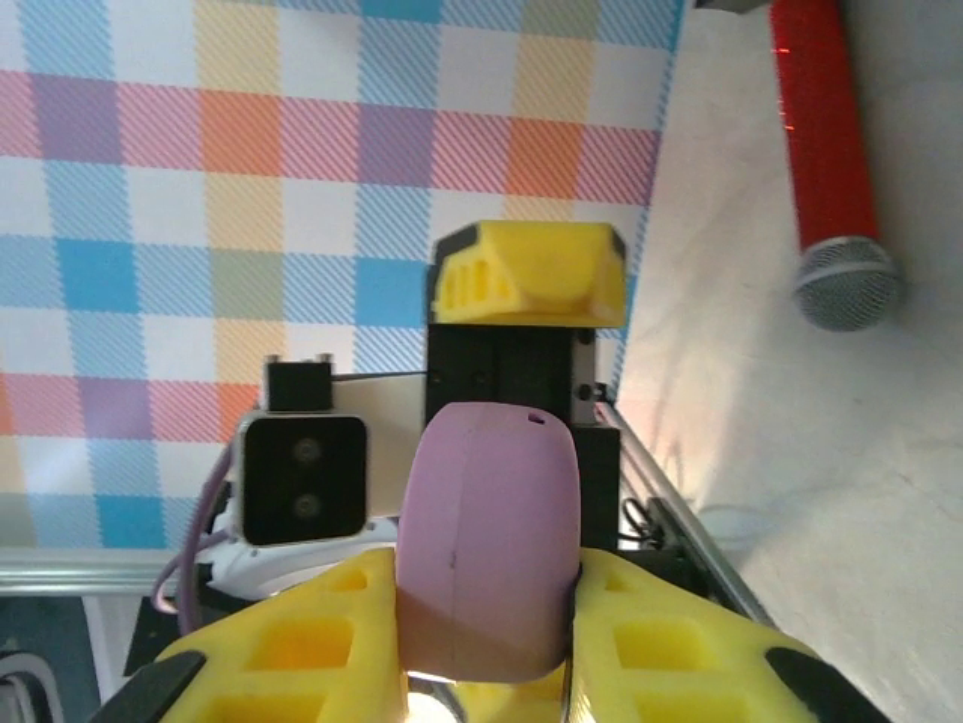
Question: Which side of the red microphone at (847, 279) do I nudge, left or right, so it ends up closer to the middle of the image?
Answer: right

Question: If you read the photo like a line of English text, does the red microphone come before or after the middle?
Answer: after

